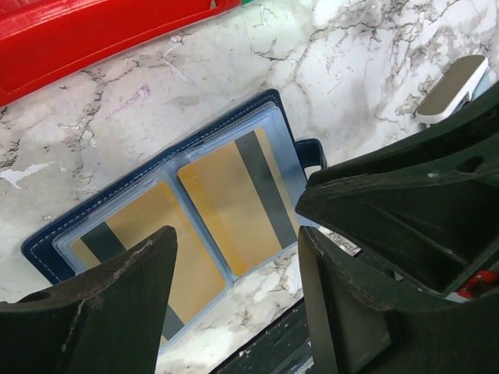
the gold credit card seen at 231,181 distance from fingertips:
53mm.
